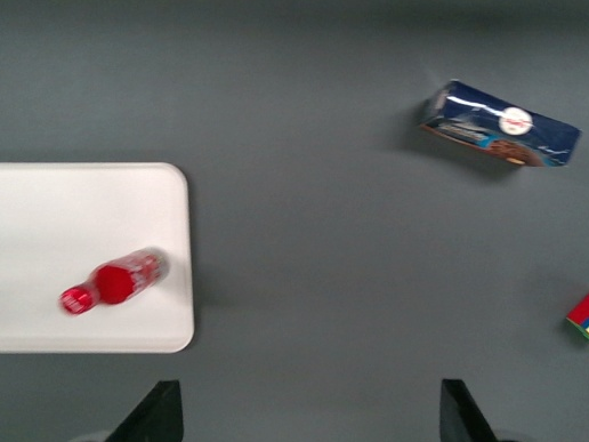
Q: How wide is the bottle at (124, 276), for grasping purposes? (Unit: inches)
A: 1.9 inches
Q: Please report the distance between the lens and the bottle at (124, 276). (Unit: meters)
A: 0.500 meters
